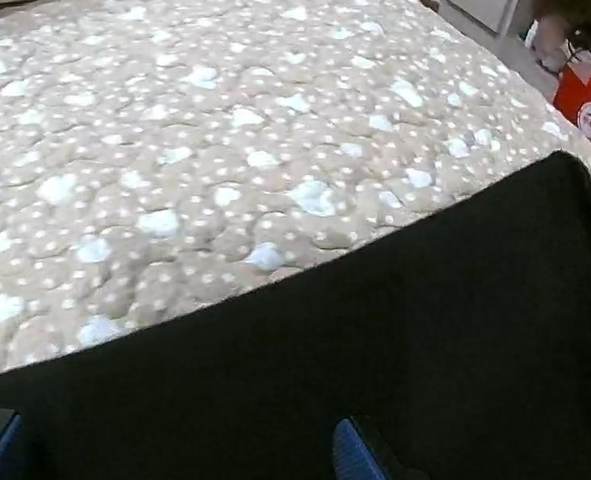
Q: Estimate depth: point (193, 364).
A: Approx. 12.8 centimetres
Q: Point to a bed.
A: (108, 140)
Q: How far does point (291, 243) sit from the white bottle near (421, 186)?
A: Not in this picture
